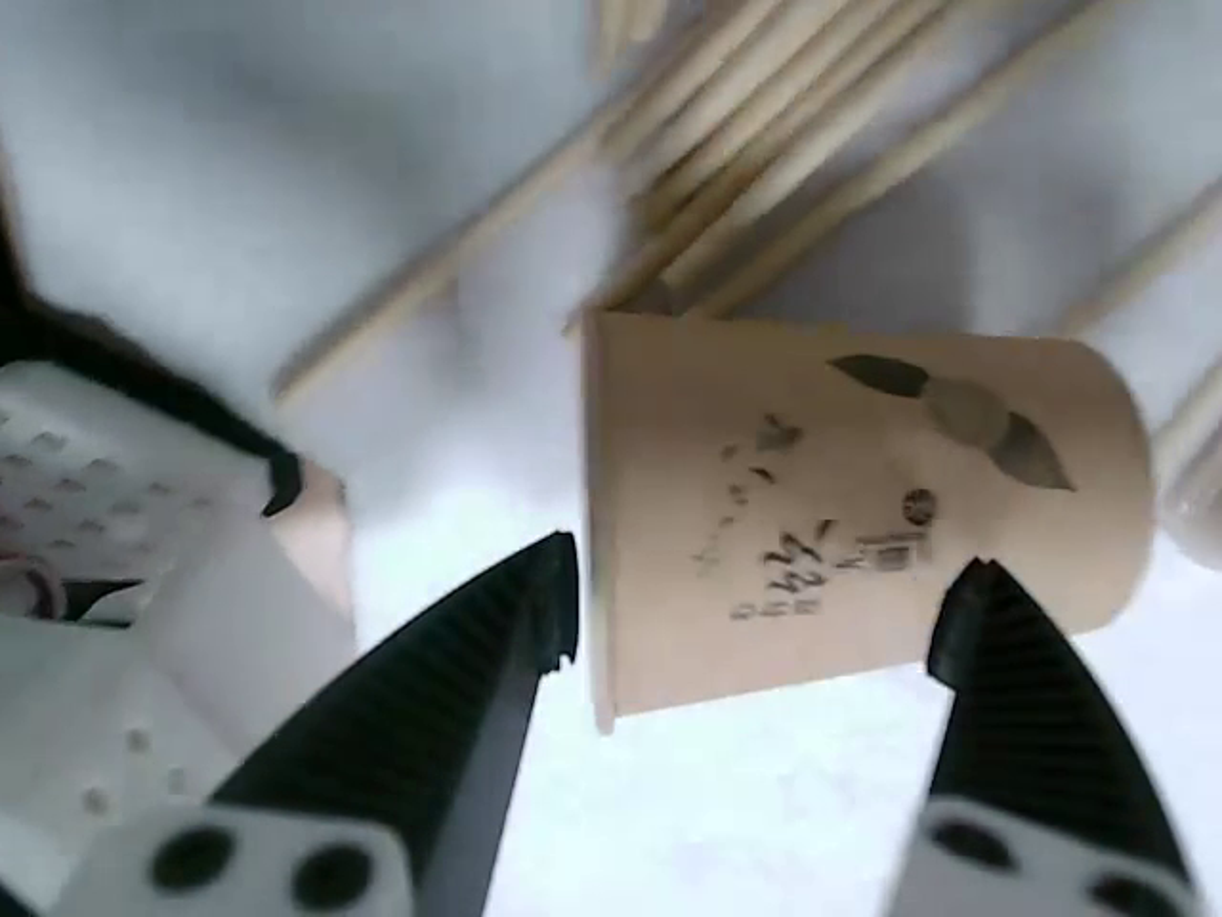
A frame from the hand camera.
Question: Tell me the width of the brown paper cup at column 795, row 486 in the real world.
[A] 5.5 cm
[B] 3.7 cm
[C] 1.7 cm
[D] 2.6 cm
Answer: A

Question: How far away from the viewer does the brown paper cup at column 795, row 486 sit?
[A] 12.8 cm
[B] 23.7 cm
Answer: A

